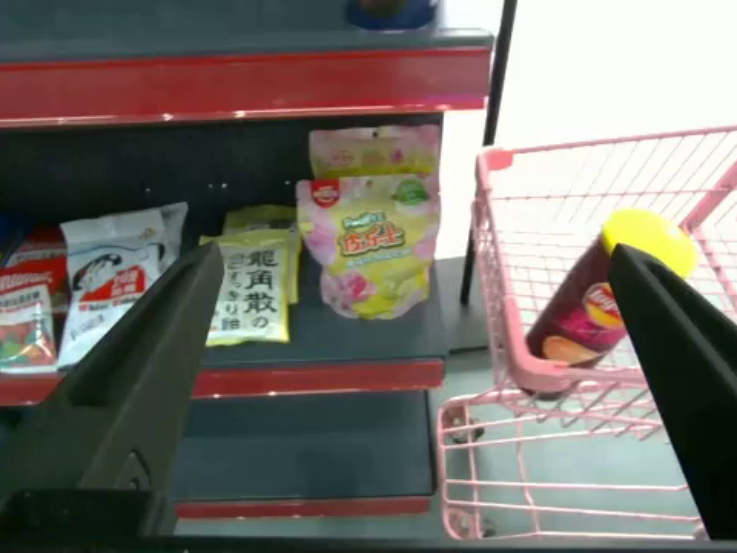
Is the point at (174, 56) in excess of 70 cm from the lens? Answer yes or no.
no
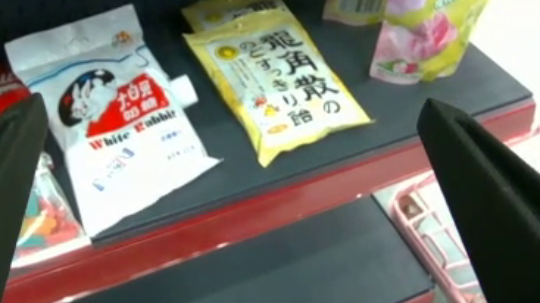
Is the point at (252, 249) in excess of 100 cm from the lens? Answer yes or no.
no
